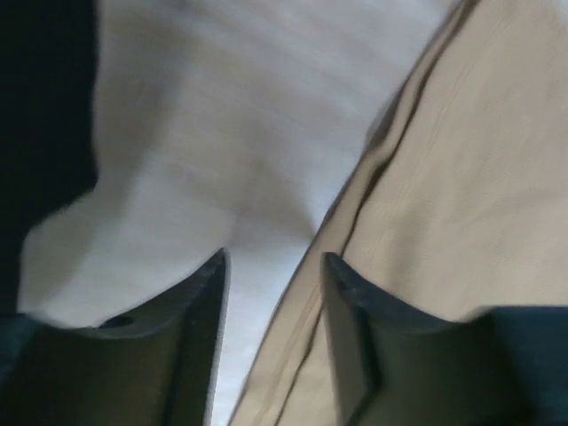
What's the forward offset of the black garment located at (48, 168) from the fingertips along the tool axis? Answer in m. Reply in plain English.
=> The black garment located at (48, 168): 0.019 m.
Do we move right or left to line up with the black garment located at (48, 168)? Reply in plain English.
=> Left, judging by the image.
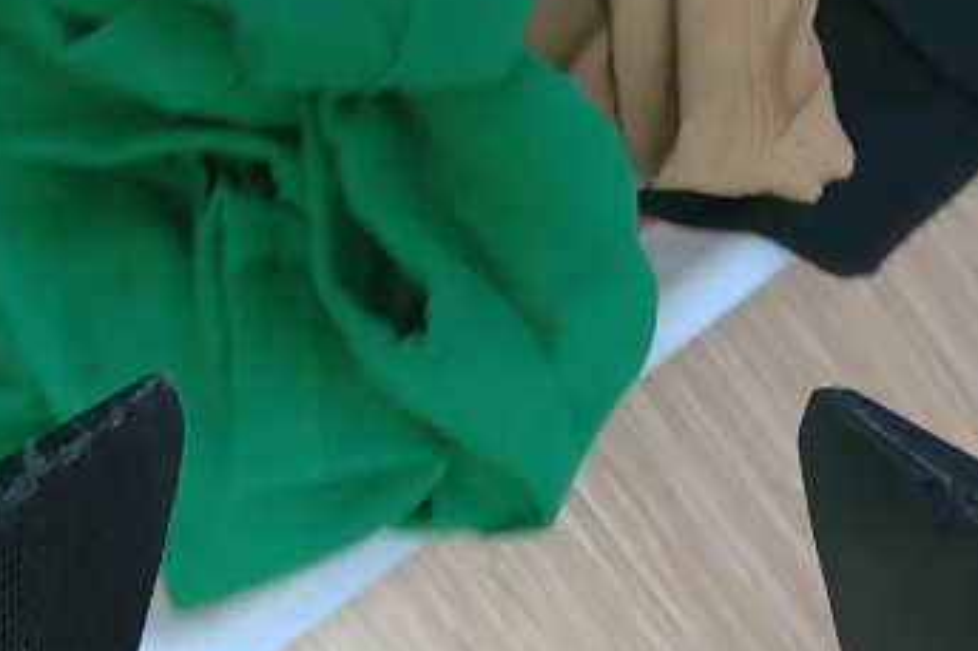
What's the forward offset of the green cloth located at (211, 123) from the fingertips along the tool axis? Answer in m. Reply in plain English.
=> The green cloth located at (211, 123): 0.096 m.
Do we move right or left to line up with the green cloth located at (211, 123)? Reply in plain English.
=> Left, judging by the image.
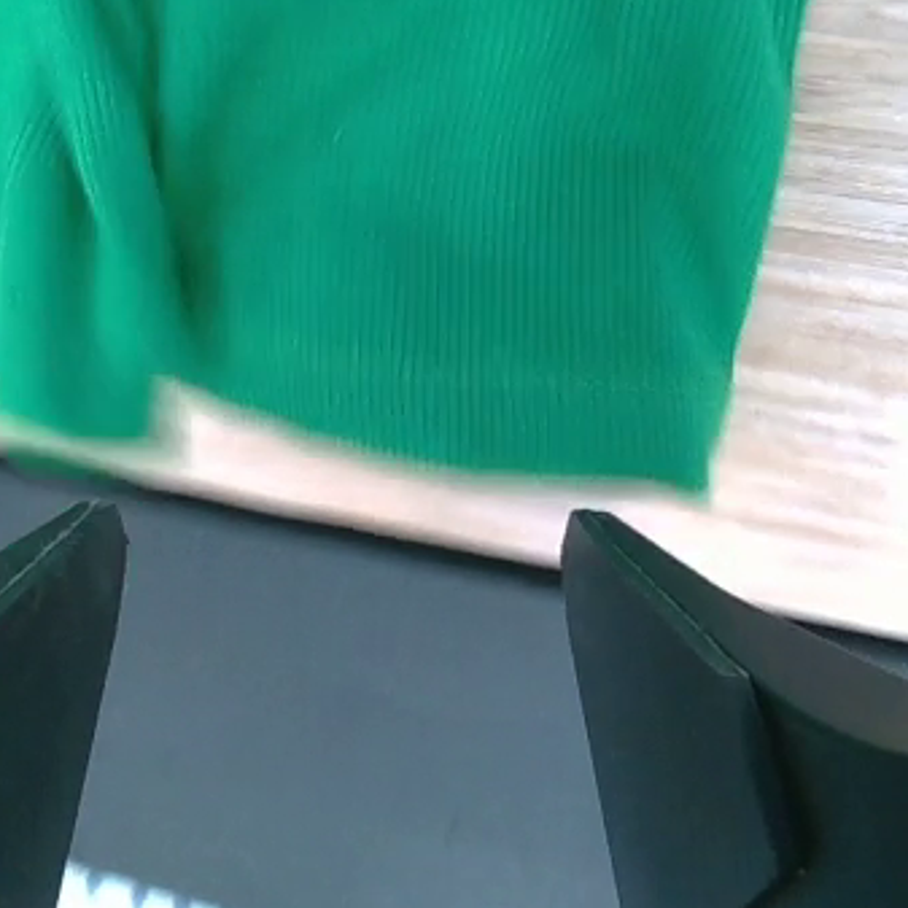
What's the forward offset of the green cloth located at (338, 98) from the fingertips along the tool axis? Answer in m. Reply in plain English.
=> The green cloth located at (338, 98): 0.065 m.
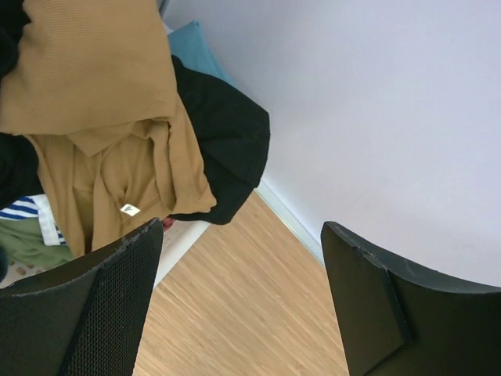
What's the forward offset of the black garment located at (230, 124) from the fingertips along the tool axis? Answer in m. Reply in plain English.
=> The black garment located at (230, 124): 0.218 m.
